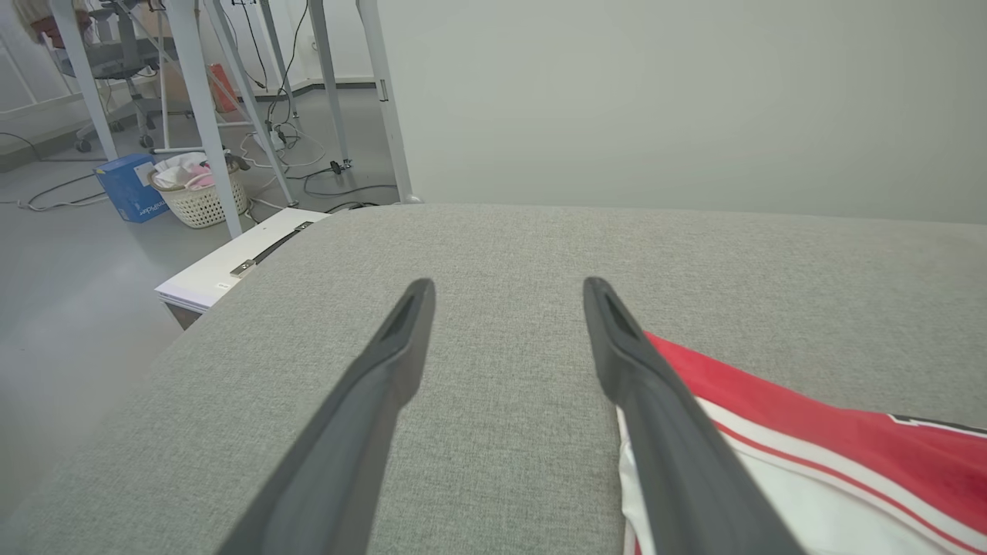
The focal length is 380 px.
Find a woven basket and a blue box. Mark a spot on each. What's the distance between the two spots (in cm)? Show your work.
Woven basket: at (193, 205), depth ≈ 118.3 cm
Blue box: at (121, 174), depth ≈ 123.6 cm
Offset in the image plane ≈ 33.6 cm
Depth offset = 123.6 - 118.3 = 5.3 cm
Total distance = √(offset in the image plane² + depth offset²) = √(33.6² + 5.3²) = 34.0 cm
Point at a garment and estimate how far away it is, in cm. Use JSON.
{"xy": [868, 476], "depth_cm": 16.9}
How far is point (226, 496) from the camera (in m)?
0.195
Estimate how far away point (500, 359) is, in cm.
25.1
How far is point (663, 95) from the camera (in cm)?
54.1
